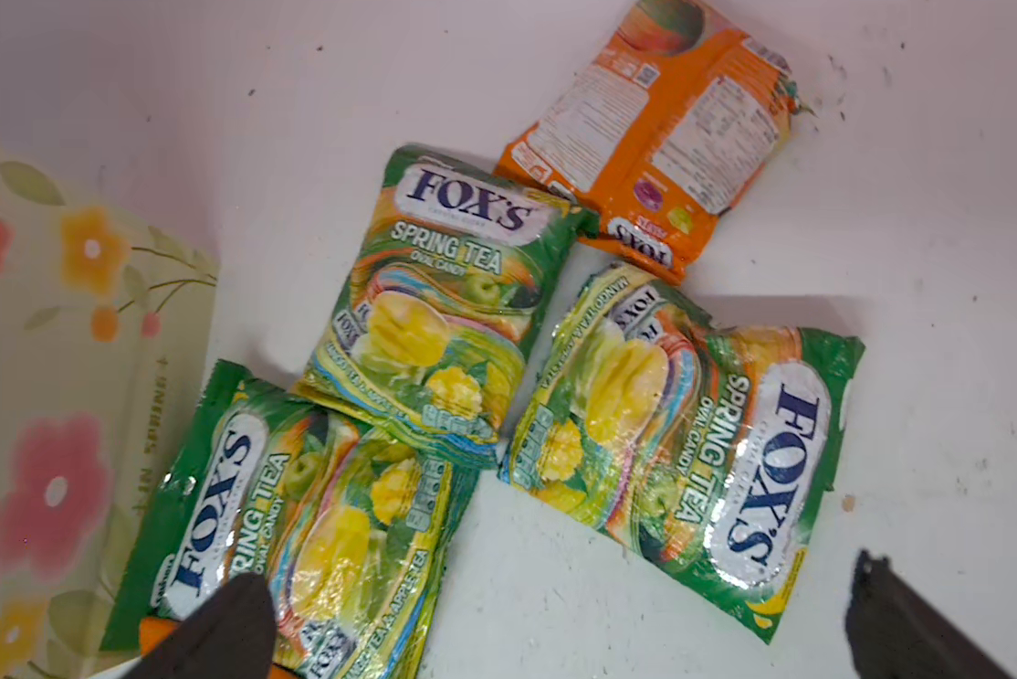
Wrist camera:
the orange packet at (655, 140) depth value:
13.0 inches.
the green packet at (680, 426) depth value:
11.2 inches.
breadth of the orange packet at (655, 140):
4.6 inches.
